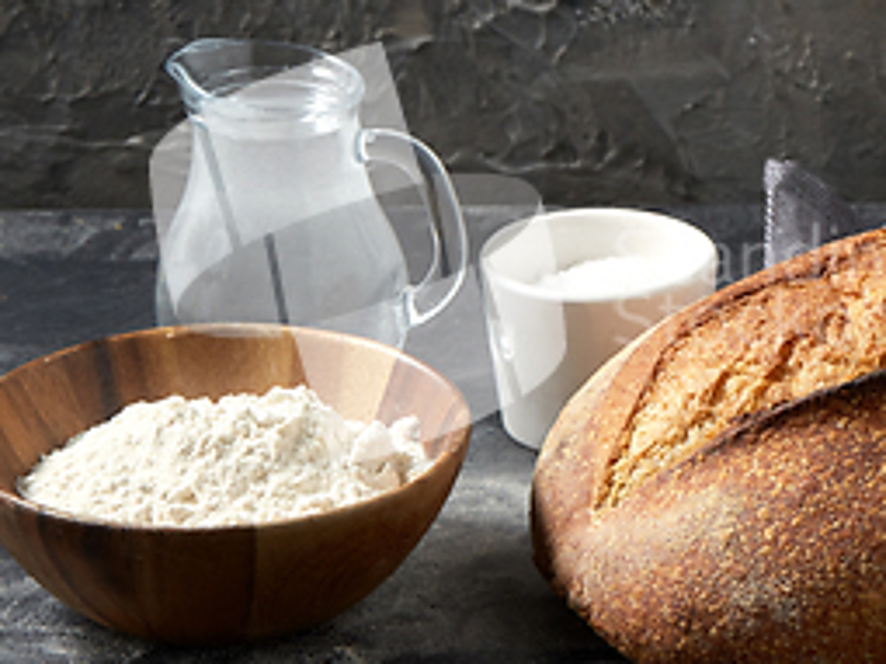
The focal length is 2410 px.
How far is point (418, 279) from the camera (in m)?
1.069
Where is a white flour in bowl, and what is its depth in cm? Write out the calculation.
Pixel: (224, 460)
Edges: (19, 484), (422, 446)
Size in pixels = √((422 − 19)² + (484 − 446)²) = 405 px
Physical size ≈ 15.5 cm
Depth = focal length × physical size ÷ size in pixels = 2410 × 15.5 ÷ 405 = 92.2 cm
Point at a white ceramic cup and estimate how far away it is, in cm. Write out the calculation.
Pixel: (581, 300)
Edges: (495, 373), (679, 220)
Size in pixels = √((679 − 495)² + (373 − 220)²) = 239 px
Physical size ≈ 10.7 cm
Depth = focal length × physical size ÷ size in pixels = 2410 × 10.7 ÷ 239 = 107.9 cm
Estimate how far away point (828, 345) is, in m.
0.925
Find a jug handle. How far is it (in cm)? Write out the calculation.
Pixel: (436, 213)
Edges: (401, 133), (449, 300)
Size in pixels = √((449 − 401)² + (300 − 133)²) = 174 px
Physical size ≈ 7.7 cm
Depth = focal length × physical size ÷ size in pixels = 2410 × 7.7 ÷ 174 = 106.6 cm
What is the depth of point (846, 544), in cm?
88.1
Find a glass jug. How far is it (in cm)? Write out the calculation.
Pixel: (297, 199)
Edges: (178, 50), (404, 335)
Size in pixels = √((404 − 178)² + (335 − 50)²) = 364 px
Physical size ≈ 15.3 cm
Depth = focal length × physical size ÷ size in pixels = 2410 × 15.3 ÷ 364 = 101.3 cm
